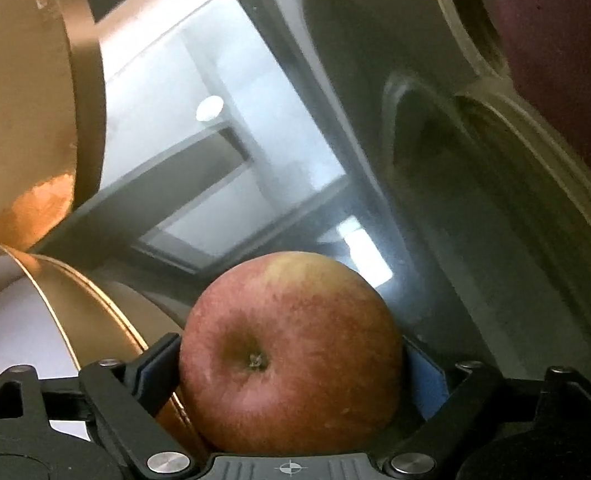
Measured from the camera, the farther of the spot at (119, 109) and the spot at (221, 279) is the spot at (119, 109).
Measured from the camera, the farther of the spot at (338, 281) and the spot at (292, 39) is the spot at (292, 39).
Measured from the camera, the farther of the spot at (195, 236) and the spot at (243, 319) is the spot at (195, 236).
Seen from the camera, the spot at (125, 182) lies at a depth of 28 cm.
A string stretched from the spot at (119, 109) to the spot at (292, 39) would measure 16 cm.
